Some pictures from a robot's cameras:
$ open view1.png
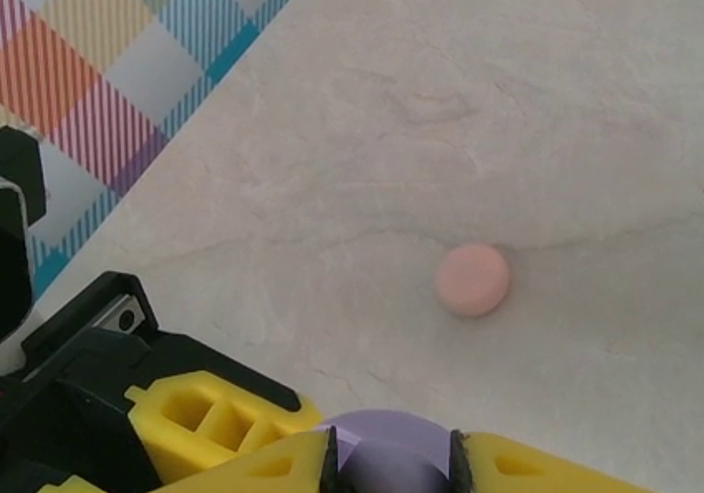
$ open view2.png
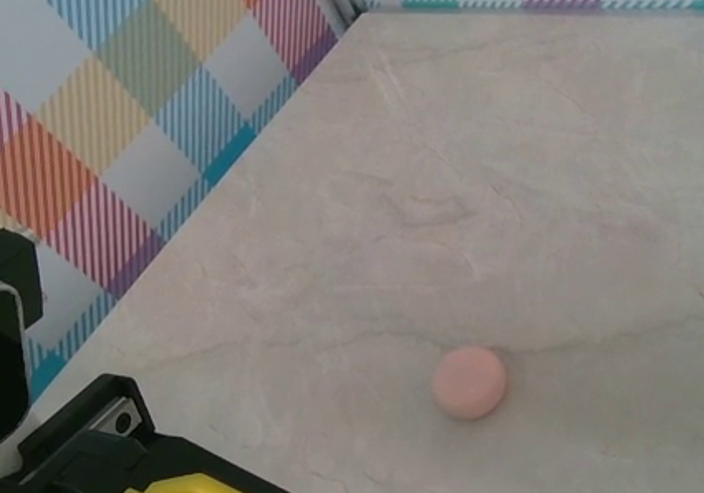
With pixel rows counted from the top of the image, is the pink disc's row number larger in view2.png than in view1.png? yes
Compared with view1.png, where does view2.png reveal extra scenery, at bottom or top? top
